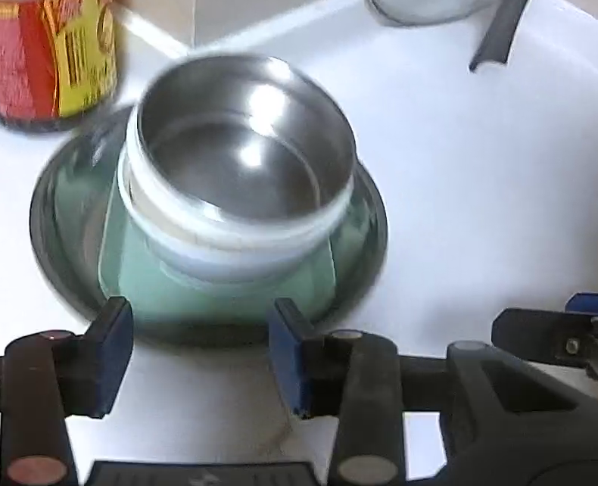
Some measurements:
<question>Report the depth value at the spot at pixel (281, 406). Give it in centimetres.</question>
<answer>I'd say 30 centimetres.</answer>
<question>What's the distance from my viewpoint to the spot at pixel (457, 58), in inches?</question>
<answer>Looks like 23 inches.</answer>
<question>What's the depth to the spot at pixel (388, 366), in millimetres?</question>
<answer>That's 96 millimetres.</answer>
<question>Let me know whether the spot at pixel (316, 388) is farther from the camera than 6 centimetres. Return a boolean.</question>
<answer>True</answer>
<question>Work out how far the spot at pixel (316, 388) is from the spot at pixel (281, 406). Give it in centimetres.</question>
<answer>Roughly 20 centimetres.</answer>
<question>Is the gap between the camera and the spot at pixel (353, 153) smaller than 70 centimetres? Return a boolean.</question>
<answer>True</answer>
